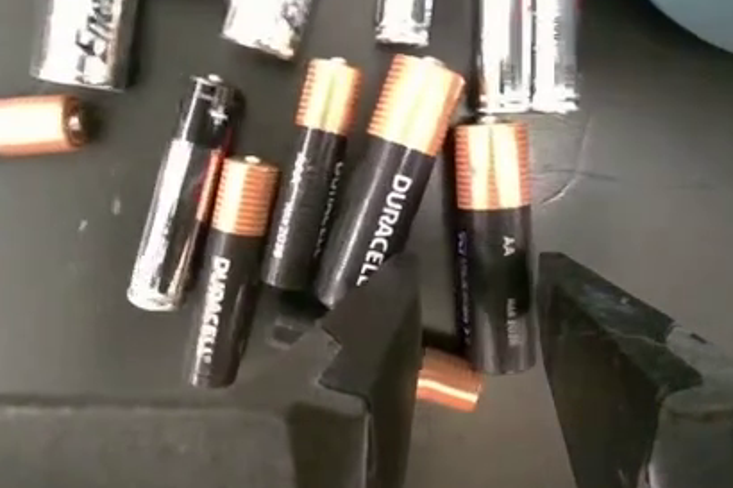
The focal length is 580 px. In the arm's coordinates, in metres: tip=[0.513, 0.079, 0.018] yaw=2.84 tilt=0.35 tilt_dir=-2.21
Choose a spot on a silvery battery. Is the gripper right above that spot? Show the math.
Silvery battery: pixel (92, 0)
Spot straight below the gripper: (474, 279)
Offset right in the picture ≈ -0.069 m
Offset up in the picture ≈ 0.050 m
Picture right, in the arm's axes = (cos(yaw), sin(yaw)) = (cos(2.84), sin(2.84)) = (-0.955, 0.297)
Picture up, in the arm's axes = (-sin(yaw), cos(yaw)) = (-0.297, -0.955)
Move = offset right × picture right + offset up × picture up = -0.069 × (-0.955, 0.297) + 0.050 × (-0.297, -0.955) = (0.051, -0.068) m
Target = tip + move = (0.513, 0.079) + (0.051, -0.068) = (0.564, 0.011) m
Distance to move = √(0.051² + (-0.068)²) = 0.085 m
Lined up (within 0.02 m)? 0.085 ≥ 0.02, so no
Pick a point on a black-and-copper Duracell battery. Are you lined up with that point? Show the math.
Black-and-copper Duracell battery: pixel (421, 93)
Spot straight below the gripper: (474, 279)
Offset right in the picture ≈ -0.011 m
Offset up in the picture ≈ 0.034 m
Picture right, in the arm's axes = (cos(yaw), sin(yaw)) = (cos(2.84), sin(2.84)) = (-0.955, 0.297)
Picture up, in the arm's axes = (-sin(yaw), cos(yaw)) = (-0.297, -0.955)
Move = offset right × picture right + offset up × picture up = -0.011 × (-0.955, 0.297) + 0.034 × (-0.297, -0.955) = (0.000, -0.036) m
Target = tip + move = (0.513, 0.079) + (0.000, -0.036) = (0.513, 0.043) m
Distance to move = √(0.000² + (-0.036)²) = 0.036 m
Lined up (within 0.02 m)? 0.036 ≥ 0.02, so no
